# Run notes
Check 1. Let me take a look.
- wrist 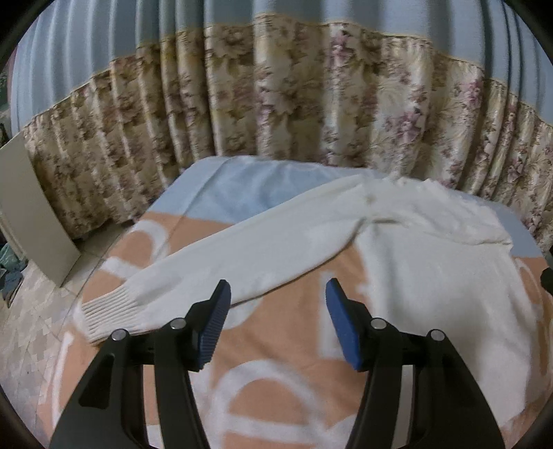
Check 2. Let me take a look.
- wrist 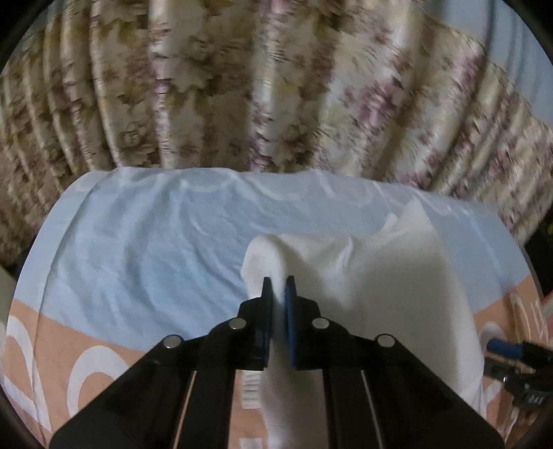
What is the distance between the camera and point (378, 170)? about 58.3 cm
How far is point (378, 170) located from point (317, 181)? about 40.3 cm
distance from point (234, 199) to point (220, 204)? about 1.8 cm
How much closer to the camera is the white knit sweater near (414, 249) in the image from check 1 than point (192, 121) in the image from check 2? 9.9 cm
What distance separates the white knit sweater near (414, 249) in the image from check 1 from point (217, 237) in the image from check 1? about 29.4 cm
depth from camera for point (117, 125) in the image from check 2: about 34.9 cm
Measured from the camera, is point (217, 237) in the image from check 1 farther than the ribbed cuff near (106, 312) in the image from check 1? yes
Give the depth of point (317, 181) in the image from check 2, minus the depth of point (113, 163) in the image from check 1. -49.7 cm
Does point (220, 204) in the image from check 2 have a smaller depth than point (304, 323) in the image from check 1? no
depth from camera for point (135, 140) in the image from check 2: about 41.3 cm
